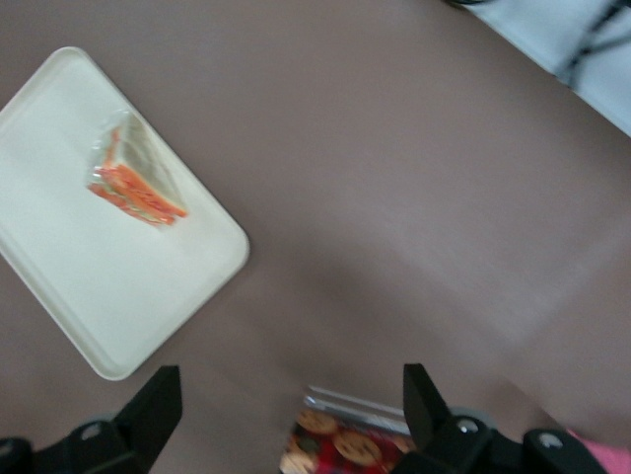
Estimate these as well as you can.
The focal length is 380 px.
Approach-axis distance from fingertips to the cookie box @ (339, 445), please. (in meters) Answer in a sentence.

The gripper's remaining advance to be level with the cookie box @ (339, 445) is 0.194 m.

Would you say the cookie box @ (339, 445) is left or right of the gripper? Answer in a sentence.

Compared with the jaws, the cookie box @ (339, 445) is off to the right.

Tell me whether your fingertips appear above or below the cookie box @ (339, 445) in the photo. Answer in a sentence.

The fingertips appear above the cookie box @ (339, 445) in the photo.

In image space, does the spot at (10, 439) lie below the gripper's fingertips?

Yes.

